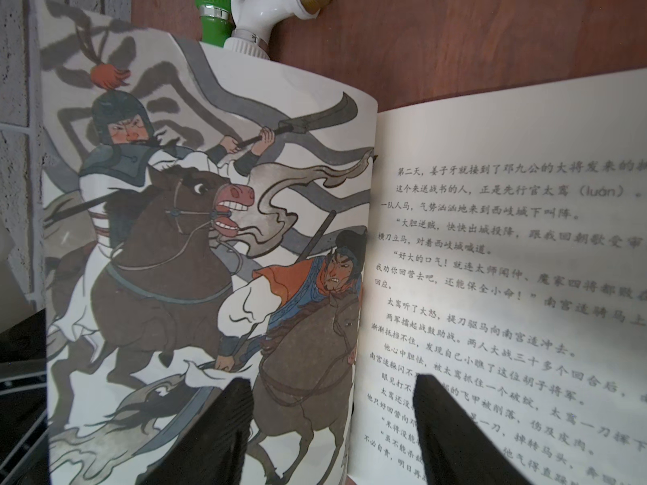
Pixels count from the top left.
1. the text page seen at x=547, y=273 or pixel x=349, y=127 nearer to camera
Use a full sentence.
The nearer to the camera, of the text page seen at x=547, y=273 and pixel x=349, y=127, is the text page seen at x=547, y=273.
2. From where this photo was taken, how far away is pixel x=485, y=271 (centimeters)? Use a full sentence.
Along the camera's viewing axis, pixel x=485, y=271 is 13.2cm out.
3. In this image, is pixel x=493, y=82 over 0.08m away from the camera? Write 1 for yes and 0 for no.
1
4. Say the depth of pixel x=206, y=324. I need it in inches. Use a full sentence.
From where the picture was taken, pixel x=206, y=324 is about 5.3in away.
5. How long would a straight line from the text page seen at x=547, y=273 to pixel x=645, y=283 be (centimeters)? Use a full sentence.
The Euclidean distance from the text page seen at x=547, y=273 to pixel x=645, y=283 measures 3.0cm.
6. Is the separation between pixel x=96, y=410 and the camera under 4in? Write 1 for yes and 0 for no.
0
